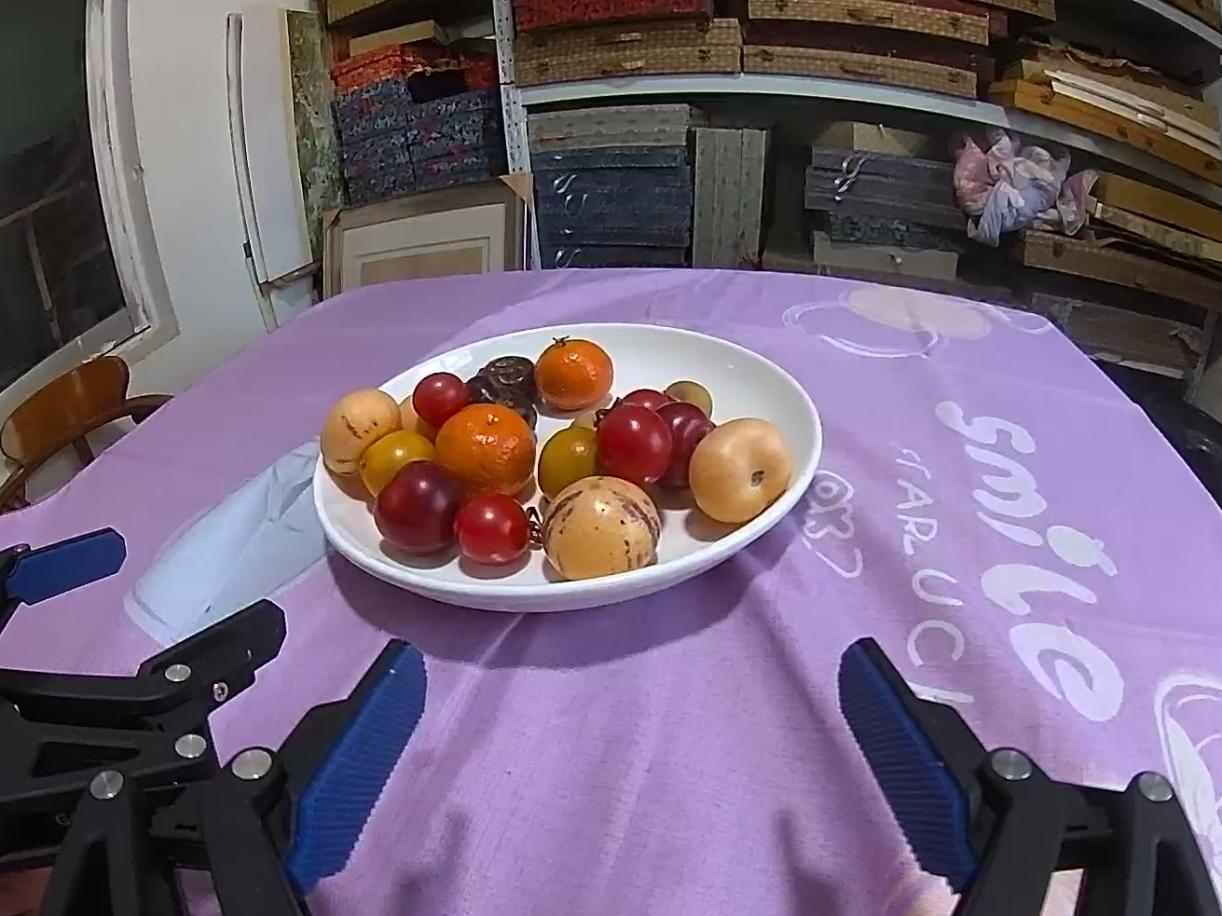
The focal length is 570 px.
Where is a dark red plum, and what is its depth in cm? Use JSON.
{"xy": [418, 506], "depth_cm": 22.6}
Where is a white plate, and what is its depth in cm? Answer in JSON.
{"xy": [789, 413], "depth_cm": 29.1}
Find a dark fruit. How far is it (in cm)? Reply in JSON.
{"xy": [505, 380], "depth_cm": 34.5}
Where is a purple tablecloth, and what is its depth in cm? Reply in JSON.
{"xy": [640, 813], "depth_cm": 15.7}
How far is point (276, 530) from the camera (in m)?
0.28
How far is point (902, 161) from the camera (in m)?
1.03
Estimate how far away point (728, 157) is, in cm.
115.3
